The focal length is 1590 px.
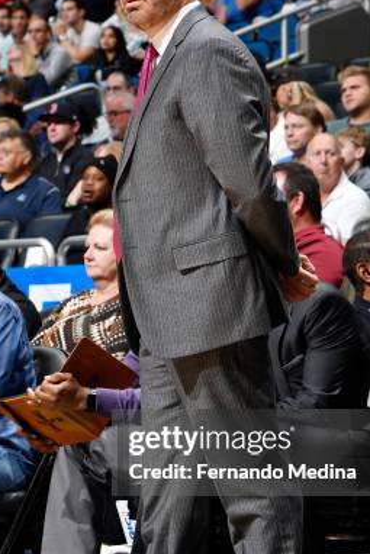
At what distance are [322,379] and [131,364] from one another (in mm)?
616

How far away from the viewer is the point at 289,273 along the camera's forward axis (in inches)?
141

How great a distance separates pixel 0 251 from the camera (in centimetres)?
819

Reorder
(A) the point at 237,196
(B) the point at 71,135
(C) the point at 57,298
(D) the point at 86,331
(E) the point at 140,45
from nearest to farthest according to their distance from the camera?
(A) the point at 237,196, (D) the point at 86,331, (C) the point at 57,298, (B) the point at 71,135, (E) the point at 140,45

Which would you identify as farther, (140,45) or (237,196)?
(140,45)

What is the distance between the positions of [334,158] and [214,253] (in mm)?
3745

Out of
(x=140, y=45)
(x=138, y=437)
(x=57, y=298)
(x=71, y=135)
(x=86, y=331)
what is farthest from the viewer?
(x=140, y=45)

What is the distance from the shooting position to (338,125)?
9.41 m

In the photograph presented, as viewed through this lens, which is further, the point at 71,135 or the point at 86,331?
the point at 71,135

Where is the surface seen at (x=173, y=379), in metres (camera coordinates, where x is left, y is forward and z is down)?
(0.03, 3.63, 0.23)

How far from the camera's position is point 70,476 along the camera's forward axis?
188 inches

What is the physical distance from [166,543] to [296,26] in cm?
945

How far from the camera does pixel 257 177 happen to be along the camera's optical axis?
3.47 m

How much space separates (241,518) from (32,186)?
18.5 feet

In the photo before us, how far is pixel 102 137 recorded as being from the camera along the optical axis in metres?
11.0

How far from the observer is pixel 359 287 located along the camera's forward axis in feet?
17.7

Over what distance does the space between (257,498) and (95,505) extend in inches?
50.4

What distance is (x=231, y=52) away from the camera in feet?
11.7

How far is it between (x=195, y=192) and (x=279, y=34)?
10.3m

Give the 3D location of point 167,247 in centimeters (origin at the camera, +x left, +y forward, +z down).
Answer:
(4, 358, -7)

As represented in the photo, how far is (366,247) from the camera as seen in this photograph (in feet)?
17.4

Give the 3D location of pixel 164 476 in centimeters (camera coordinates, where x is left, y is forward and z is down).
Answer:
(5, 363, 46)

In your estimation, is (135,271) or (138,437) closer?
(135,271)
